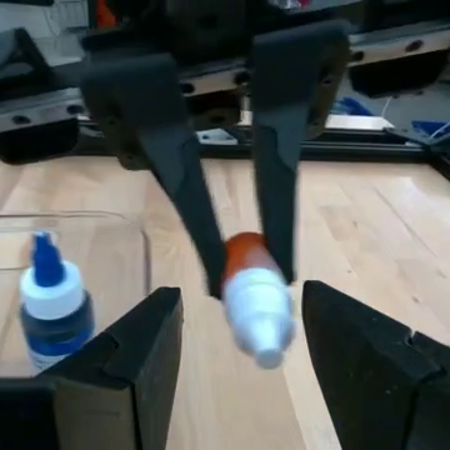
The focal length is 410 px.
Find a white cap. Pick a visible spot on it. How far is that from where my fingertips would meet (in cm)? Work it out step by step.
Where the fingertips would meet: pixel (243, 295), depth: about 10.9 cm
White cap: pixel (258, 311), depth: about 8.6 cm
Forward = object depth - fingertip depth = 8.6 - 10.9 = -2.3 cm
Right of the fingertips: about 0.1 cm
Down from the fingertips: about 0.0 cm
Distance = sqrt(forward^2 + right^2 + down^2) = sqrt((-2.3)^2 + 0.1^2 + 0.0^2) = 2.3 cm
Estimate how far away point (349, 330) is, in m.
0.079
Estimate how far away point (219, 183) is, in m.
0.479
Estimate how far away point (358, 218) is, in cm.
43.9
